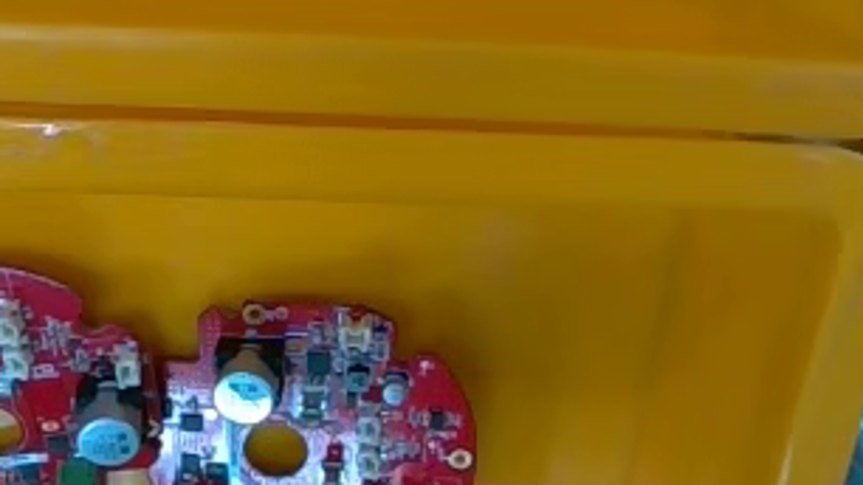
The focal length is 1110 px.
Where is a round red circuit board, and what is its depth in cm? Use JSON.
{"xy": [384, 449], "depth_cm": 29.6}
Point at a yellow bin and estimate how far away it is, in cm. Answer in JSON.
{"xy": [666, 398], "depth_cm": 30.1}
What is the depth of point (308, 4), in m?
0.217
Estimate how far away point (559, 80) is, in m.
0.206
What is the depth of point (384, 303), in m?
0.292
